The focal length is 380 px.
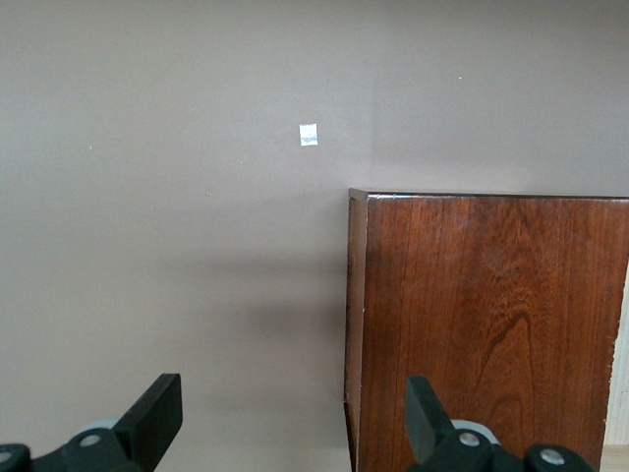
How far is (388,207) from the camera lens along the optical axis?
0.35 meters

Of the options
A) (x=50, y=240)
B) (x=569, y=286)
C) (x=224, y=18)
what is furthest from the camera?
(x=50, y=240)

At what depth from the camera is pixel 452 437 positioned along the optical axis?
4.17 inches

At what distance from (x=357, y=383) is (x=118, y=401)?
419mm

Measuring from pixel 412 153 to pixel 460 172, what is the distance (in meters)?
0.08

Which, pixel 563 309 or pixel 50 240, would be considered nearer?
pixel 563 309

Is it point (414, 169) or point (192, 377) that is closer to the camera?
point (414, 169)

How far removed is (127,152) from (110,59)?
0.423 ft

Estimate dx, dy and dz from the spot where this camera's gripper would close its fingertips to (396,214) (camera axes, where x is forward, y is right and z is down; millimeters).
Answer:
(191, 84, -86)

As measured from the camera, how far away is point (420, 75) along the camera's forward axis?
536mm

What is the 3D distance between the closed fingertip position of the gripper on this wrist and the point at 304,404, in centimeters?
48.7

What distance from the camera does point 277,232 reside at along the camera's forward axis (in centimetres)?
56.8

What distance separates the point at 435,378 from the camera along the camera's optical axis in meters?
0.38

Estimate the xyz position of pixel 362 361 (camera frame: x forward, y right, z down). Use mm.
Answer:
(376, 44, 120)

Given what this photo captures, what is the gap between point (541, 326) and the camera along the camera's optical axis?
0.37 m

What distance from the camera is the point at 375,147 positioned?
55.1cm

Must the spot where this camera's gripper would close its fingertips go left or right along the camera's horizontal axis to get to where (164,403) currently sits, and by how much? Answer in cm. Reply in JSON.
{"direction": "left", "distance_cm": 4.4}

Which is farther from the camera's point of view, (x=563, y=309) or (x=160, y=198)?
(x=160, y=198)

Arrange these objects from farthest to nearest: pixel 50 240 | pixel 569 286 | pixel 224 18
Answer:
pixel 50 240, pixel 224 18, pixel 569 286

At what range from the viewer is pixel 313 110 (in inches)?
21.34

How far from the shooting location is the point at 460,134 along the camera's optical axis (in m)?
0.55

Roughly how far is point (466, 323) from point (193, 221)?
397 millimetres

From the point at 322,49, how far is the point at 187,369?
20.44 inches

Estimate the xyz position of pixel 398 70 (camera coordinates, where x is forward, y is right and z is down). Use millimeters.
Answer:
(535, 114, -240)

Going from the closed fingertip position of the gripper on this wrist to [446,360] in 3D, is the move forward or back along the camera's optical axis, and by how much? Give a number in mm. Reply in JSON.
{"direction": "forward", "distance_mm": 214}

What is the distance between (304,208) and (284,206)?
0.03m

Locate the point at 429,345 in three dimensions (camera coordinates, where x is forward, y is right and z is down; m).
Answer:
(0.375, 0.111, 0.104)
